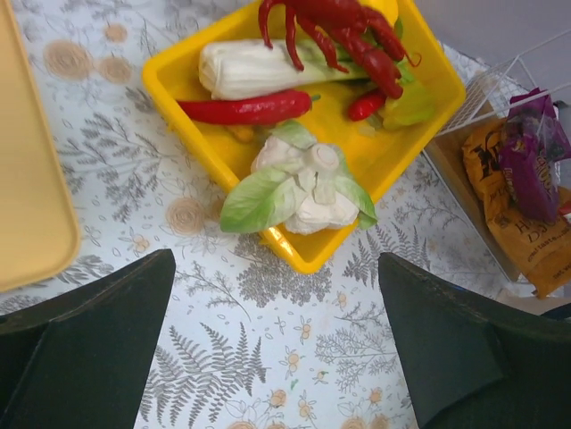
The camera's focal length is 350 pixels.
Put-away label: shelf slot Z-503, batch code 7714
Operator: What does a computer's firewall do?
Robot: Filters network traffic
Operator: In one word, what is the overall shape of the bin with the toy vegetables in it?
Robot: Rectangular
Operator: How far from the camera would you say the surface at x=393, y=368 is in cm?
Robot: 45.7 centimeters.
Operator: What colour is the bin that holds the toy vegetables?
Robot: The bin is yellow.
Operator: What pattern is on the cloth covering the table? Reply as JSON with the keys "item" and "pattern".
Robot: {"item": "tablecloth", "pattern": "flowers and leaves"}
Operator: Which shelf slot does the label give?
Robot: Slot Z-503
